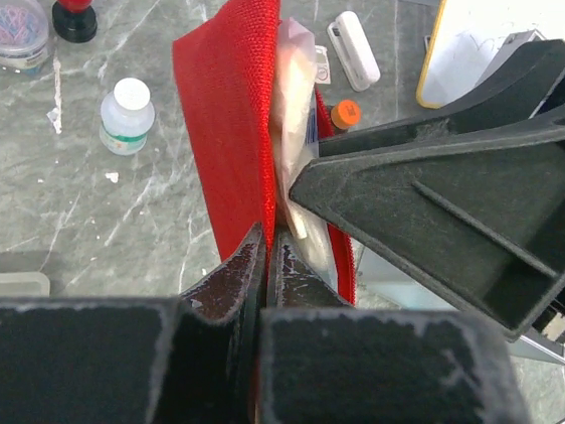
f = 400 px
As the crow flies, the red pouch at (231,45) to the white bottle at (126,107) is 9.0 in.
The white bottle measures 1.8 in across.
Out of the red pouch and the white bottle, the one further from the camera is the white bottle.
